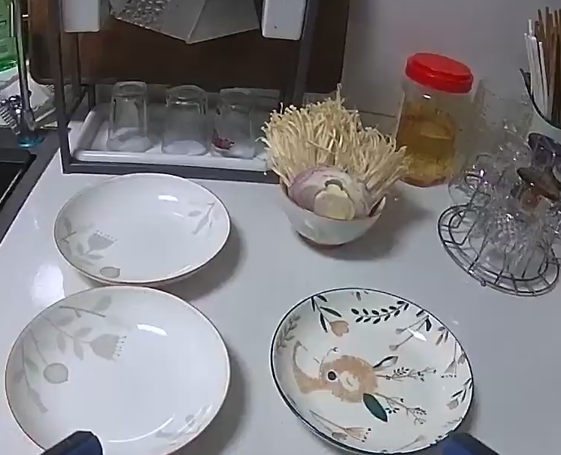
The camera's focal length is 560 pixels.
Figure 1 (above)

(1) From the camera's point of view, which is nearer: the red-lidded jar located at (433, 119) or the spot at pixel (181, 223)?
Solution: spot at pixel (181, 223)
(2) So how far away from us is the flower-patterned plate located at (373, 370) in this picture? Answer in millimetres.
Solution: 491
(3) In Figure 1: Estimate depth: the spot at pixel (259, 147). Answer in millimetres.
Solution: 748
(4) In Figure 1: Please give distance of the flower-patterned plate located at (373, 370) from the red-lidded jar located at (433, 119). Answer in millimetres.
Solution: 381
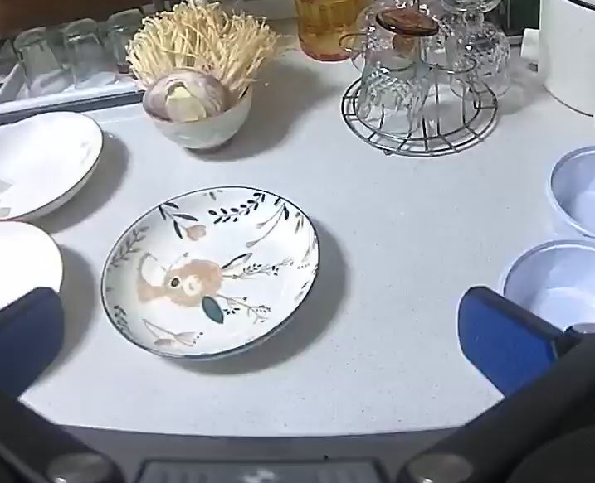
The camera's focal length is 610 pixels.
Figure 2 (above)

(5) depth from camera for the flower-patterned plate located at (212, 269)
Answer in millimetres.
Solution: 519
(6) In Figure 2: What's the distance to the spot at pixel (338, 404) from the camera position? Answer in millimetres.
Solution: 428
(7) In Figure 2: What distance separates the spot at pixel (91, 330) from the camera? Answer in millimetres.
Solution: 496
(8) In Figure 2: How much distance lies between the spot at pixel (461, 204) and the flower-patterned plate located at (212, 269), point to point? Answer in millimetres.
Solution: 229
